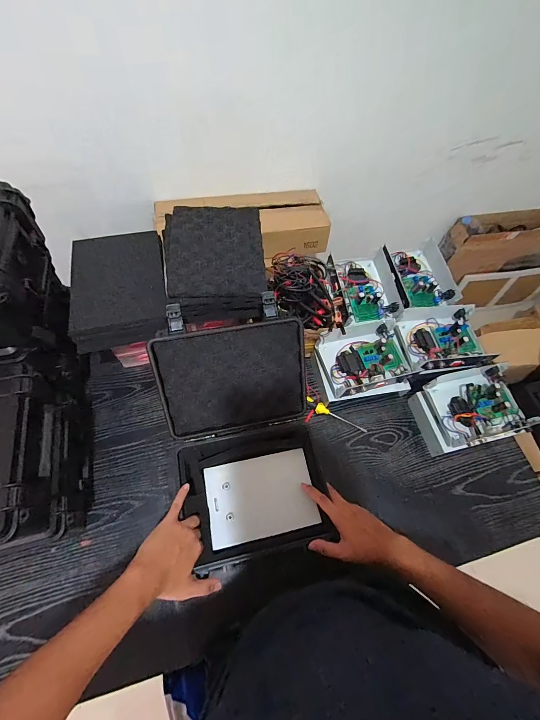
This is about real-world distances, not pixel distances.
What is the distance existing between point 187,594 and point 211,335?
40.7 centimetres

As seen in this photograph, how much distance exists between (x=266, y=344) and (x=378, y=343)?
12.28 inches

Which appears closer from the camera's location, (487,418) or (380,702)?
(380,702)

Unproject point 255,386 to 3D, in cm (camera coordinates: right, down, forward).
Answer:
(-2.7, 5.0, 60.5)

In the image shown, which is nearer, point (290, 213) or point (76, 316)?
point (76, 316)

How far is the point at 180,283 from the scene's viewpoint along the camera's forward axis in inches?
24.77

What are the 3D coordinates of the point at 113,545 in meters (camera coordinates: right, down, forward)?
(-0.310, 0.368, 0.626)

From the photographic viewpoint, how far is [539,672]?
0.35 metres

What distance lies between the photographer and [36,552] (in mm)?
604

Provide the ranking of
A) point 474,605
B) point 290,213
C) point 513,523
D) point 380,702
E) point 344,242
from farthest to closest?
point 344,242 → point 290,213 → point 513,523 → point 474,605 → point 380,702

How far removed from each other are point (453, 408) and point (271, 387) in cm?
41.5

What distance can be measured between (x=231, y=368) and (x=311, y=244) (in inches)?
28.94

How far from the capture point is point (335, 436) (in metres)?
0.73

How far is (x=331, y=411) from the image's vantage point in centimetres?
75.7

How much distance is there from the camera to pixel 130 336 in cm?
67.9

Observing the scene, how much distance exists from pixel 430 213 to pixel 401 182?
0.22 meters

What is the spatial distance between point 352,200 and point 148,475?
1930 millimetres

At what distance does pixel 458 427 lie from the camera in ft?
2.23

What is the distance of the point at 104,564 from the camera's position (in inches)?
24.07

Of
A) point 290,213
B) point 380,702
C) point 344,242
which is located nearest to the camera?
point 380,702

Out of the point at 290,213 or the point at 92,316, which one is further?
the point at 290,213

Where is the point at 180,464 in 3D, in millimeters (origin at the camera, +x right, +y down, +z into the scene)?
(-173, 201, 609)

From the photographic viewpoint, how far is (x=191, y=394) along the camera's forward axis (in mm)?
597
